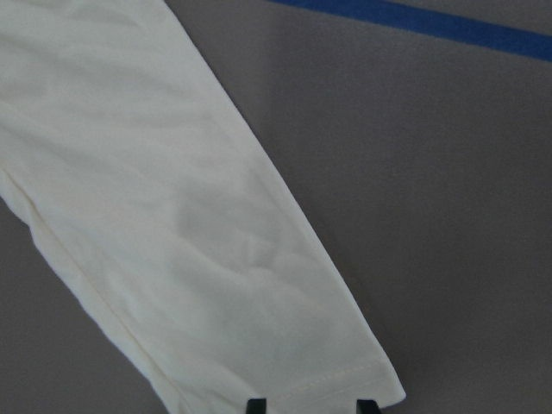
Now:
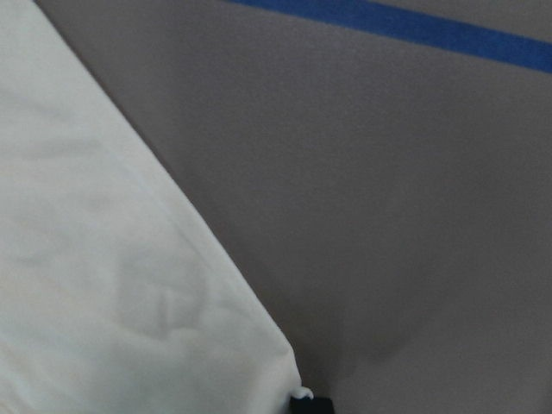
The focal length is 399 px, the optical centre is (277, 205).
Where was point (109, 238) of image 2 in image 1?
[209, 190]
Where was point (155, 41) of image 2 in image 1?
[257, 40]
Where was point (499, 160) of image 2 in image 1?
[539, 143]
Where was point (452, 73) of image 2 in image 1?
[498, 68]
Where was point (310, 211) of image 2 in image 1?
[371, 178]
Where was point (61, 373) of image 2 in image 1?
[163, 295]
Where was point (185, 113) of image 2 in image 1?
[276, 95]
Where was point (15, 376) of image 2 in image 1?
[129, 295]
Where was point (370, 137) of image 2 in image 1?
[424, 119]
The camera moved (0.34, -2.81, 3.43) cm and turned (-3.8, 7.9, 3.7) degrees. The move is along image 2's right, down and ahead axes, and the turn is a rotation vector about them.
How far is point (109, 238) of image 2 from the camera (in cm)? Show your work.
In image 1: (209, 190)
Lens distortion: small
With the camera's turn undone = (209, 190) rotated by (3.8, -7.9, -3.7) degrees = (148, 169)
Parallax in y = 169 - 238 = -69 px
Pixels from centre = 169 - 205 = -36 px
Depth = (focal length * move down - pixels from centre * move ahead) / parallax = (399 * (-2.81) - (-36) * 3.43) / (-69) = (-1121.19 - (-123.48)) / (-69) = -997.71 / (-69) = 14.5 cm
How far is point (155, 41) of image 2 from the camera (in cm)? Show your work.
In image 1: (257, 40)
Lens distortion: small
With the camera's turn undone = (257, 40) rotated by (3.8, -7.9, -3.7) degrees = (188, 8)
Parallax in x = 188 - 155 = 33 px
Pixels from centre = 188 - 277 = -89 px
Depth = (focal length * move right - pixels from centre * move ahead) / parallax = (399 * 0.34 - (-89) * 3.43) / 33 = (135.66 - (-305.27)) / 33 = 440.93 / 33 = 13.4 cm
